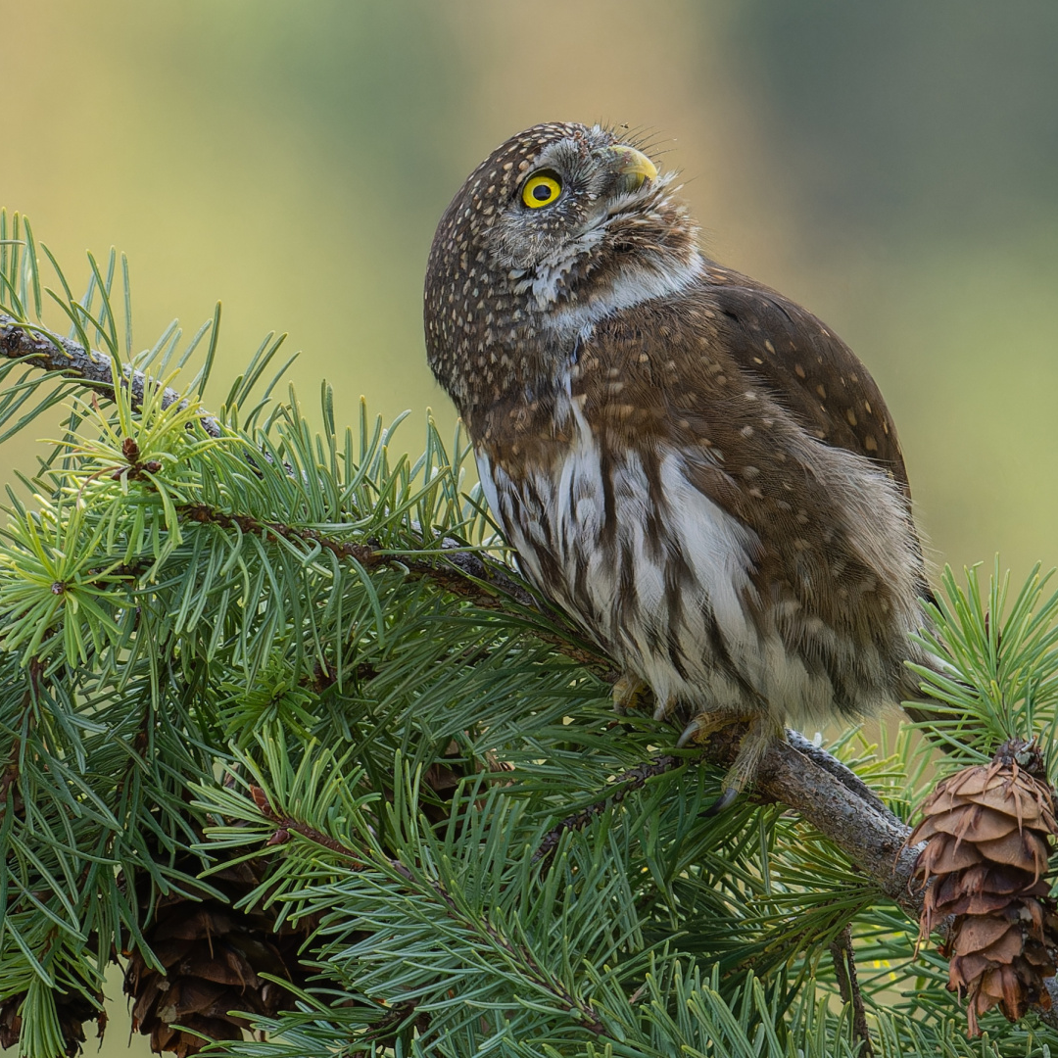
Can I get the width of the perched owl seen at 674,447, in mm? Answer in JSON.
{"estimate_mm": 86}

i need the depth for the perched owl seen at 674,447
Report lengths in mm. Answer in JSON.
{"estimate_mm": 449}

